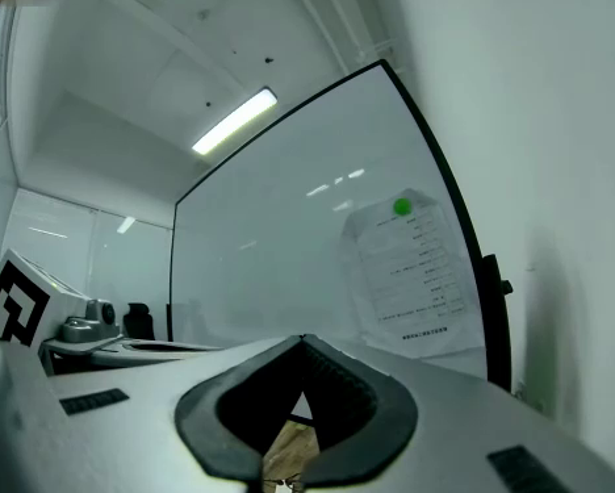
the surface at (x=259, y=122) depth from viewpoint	243.2 cm
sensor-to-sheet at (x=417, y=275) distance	32.3 cm
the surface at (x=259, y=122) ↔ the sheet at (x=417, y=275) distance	287.9 cm
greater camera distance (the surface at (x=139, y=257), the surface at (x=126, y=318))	the surface at (x=139, y=257)
